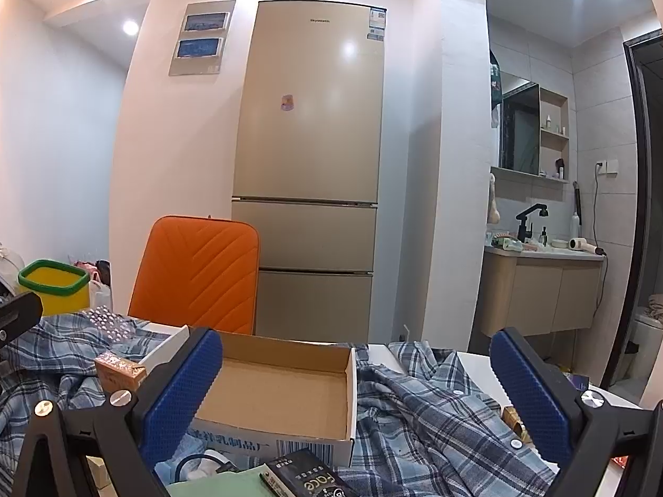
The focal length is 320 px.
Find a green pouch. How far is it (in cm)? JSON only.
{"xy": [232, 494], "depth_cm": 16.2}
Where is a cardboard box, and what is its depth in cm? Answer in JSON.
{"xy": [279, 397], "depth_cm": 33.4}
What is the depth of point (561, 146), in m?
1.716
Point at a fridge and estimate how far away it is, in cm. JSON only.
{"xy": [311, 107], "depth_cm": 106.7}
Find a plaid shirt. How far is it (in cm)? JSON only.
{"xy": [446, 489], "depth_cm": 20.5}
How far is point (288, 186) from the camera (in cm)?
108.4
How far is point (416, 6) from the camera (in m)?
1.486
